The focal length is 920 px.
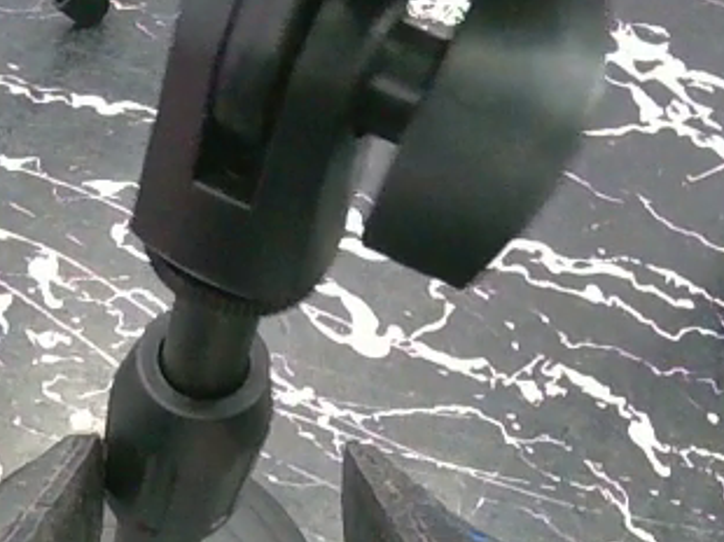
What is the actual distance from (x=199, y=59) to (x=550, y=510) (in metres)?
0.235

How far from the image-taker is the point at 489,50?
9.6 cm

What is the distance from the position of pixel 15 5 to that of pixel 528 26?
314mm

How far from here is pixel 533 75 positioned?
0.095 metres

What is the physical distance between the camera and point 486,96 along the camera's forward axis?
0.315 feet

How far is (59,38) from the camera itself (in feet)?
1.162

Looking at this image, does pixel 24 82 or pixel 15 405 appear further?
pixel 24 82

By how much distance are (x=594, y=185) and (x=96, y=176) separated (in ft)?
0.650

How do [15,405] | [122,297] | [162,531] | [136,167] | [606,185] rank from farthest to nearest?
[606,185] > [136,167] > [122,297] > [15,405] > [162,531]

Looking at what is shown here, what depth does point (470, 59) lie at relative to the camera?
9.6 centimetres

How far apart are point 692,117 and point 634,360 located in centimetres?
13.9

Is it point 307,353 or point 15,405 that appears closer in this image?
point 15,405

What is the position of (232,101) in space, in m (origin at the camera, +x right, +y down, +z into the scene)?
(-0.014, -0.018, 0.099)

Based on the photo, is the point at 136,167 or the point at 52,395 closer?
the point at 52,395

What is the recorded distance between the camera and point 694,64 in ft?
1.479

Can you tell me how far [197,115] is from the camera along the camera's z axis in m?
0.100

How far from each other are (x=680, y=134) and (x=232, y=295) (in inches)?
13.80

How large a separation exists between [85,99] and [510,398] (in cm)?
18.9

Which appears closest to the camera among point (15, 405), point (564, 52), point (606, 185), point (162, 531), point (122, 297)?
point (564, 52)

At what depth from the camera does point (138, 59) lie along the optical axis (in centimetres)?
35.9

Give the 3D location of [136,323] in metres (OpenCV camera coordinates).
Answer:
(-0.074, 0.017, 0.293)

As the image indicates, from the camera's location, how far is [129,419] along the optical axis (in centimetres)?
13.7

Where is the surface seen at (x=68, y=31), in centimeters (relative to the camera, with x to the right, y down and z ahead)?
(-11.6, -9.5, 35.8)
